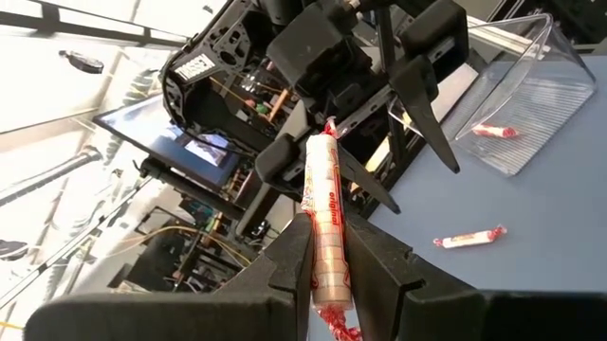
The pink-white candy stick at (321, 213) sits 101 millimetres from the camera.
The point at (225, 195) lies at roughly 1122 millimetres from the camera.
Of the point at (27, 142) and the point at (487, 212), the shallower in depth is the point at (487, 212).
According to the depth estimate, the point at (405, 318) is 61 millimetres from the camera.
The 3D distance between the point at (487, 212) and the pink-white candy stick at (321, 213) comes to 330 millimetres.
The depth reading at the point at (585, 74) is 328 millimetres.
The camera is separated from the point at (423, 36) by 205 millimetres.
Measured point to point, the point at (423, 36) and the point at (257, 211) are 928 millimetres apart.
